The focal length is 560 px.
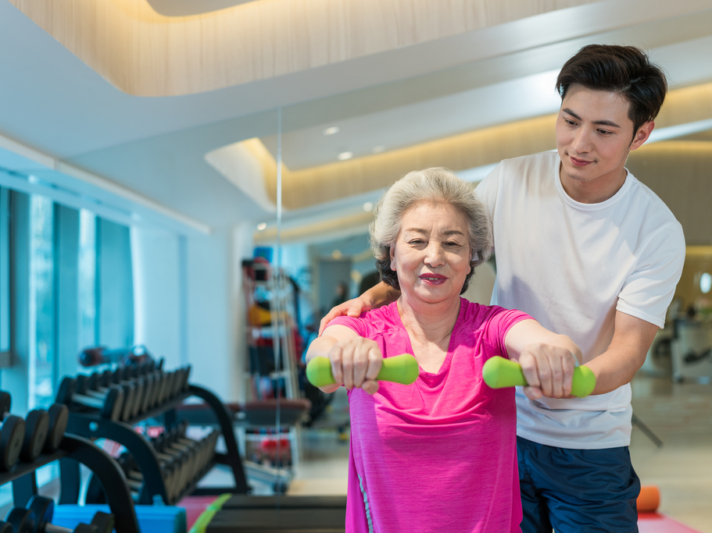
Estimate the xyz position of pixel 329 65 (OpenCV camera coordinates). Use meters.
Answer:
(-0.11, -0.87, 2.44)

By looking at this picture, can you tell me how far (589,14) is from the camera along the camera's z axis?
2.12 metres

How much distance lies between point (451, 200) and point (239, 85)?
5.36 ft

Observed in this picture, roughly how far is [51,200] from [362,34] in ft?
10.3

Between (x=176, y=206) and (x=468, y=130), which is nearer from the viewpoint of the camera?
(x=468, y=130)

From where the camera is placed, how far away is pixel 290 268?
3.15 m

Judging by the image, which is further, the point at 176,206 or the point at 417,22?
the point at 176,206

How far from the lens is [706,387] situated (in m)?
2.54

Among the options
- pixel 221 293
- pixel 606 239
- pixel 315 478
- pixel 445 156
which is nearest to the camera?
pixel 606 239

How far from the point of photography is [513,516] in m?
1.23

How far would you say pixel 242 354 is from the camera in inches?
169

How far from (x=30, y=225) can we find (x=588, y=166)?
14.3 ft

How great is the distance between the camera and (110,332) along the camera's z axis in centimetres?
546

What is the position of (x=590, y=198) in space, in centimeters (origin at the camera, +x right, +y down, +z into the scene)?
(59, -17, 140)

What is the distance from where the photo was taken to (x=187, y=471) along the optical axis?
11.8 ft

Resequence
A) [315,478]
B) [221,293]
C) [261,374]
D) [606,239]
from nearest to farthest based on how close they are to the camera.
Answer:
[606,239] → [315,478] → [261,374] → [221,293]

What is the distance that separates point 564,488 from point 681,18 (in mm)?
1954

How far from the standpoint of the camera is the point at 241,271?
406cm

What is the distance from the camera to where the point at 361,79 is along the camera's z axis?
8.81 feet

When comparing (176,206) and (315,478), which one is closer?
(315,478)

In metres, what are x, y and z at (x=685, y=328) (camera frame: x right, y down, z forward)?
(1.51, 0.28, 2.55)

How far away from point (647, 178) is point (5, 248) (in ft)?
14.1

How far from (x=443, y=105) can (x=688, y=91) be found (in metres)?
1.04
